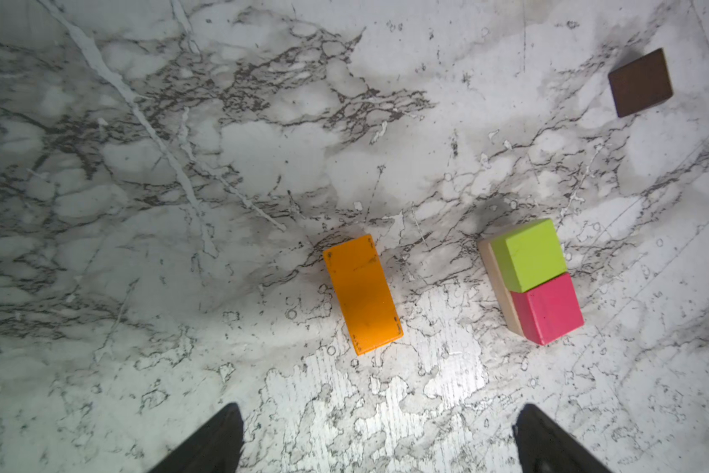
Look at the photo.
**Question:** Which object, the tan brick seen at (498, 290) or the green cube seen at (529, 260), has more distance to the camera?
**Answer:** That's the tan brick.

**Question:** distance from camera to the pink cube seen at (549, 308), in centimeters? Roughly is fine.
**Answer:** Approximately 16cm.

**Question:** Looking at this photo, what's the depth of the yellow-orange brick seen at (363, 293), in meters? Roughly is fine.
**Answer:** Maybe 0.16m.

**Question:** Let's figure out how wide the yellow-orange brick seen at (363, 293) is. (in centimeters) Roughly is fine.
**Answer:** Close to 3cm.

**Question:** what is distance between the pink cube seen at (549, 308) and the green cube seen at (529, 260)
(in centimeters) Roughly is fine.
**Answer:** Roughly 3cm.

